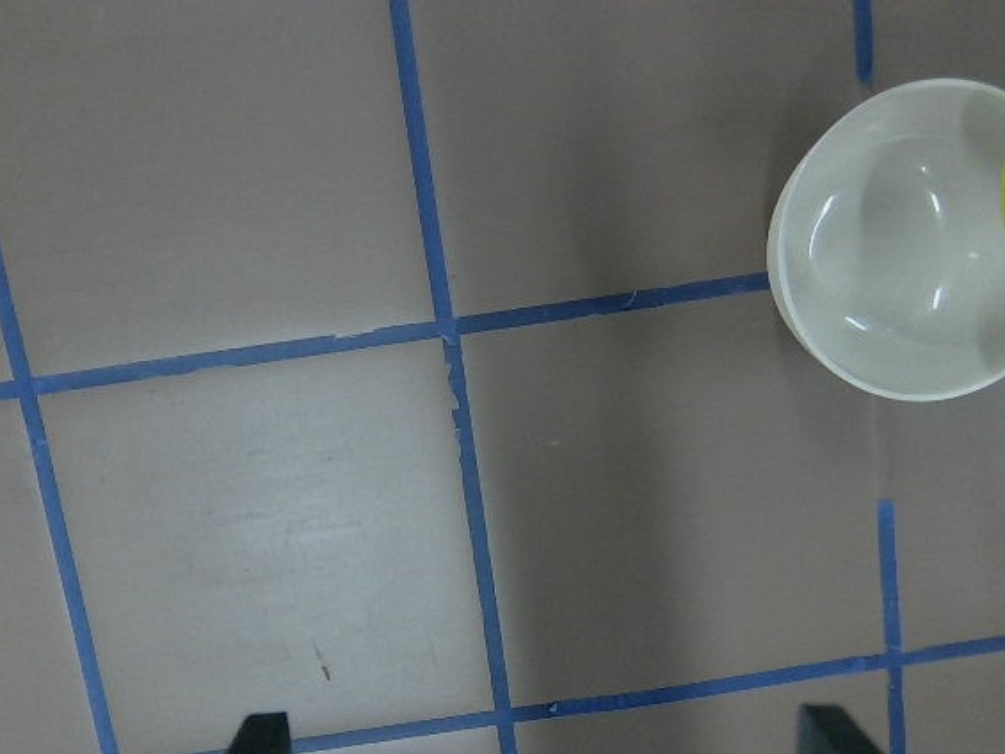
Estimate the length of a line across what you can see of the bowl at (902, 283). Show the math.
True size ≈ 14.7 cm
Edges: (890, 90), (912, 398)
Size in pixels = √((912 − 890)² + (398 − 90)²) = 309 px
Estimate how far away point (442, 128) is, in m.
0.444
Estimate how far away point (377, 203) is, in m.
0.450
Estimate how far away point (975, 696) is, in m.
0.509
